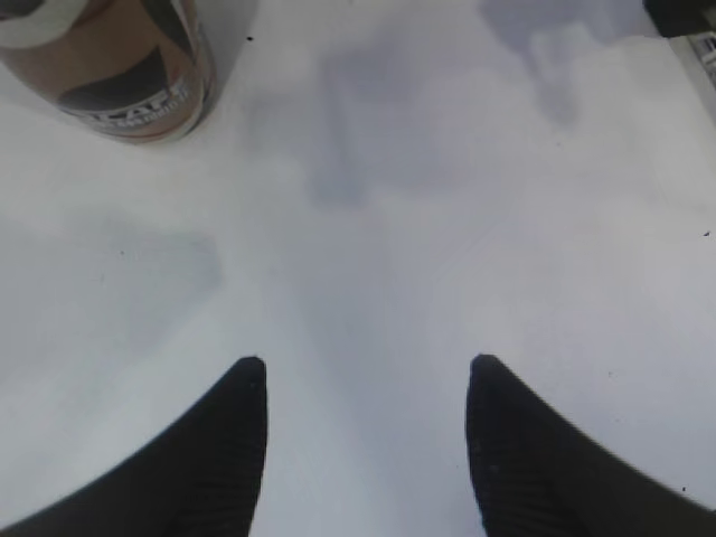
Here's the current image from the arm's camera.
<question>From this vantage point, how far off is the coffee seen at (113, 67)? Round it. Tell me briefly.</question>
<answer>14 centimetres.</answer>
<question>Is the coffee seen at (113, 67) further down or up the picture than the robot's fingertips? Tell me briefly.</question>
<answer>The coffee seen at (113, 67) is further up in the picture.</answer>
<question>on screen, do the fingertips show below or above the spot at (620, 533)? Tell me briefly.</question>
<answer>The fingertips appear above the spot at (620, 533) in the image.</answer>
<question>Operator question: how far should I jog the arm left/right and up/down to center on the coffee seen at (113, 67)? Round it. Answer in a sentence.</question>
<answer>The offset is 7 centimetres left and 7 centimetres up.</answer>
